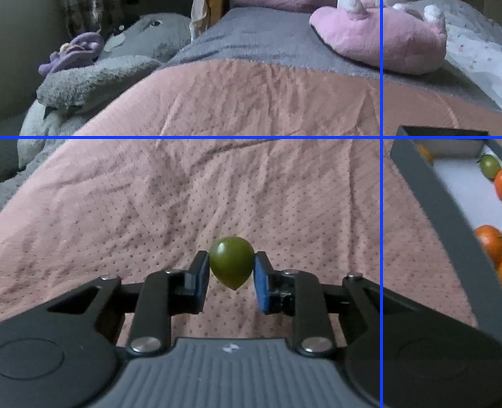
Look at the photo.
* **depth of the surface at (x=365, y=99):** 39.4cm
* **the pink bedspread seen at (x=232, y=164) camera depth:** 28.4cm
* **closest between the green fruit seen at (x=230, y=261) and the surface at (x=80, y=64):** the green fruit seen at (x=230, y=261)
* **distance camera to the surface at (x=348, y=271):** 21.2cm
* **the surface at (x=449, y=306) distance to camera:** 18.2cm
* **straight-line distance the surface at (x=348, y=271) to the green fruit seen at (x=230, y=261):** 11.2cm
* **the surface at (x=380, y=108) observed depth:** 38.3cm
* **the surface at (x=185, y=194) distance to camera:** 25.5cm
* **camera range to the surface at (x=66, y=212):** 21.6cm
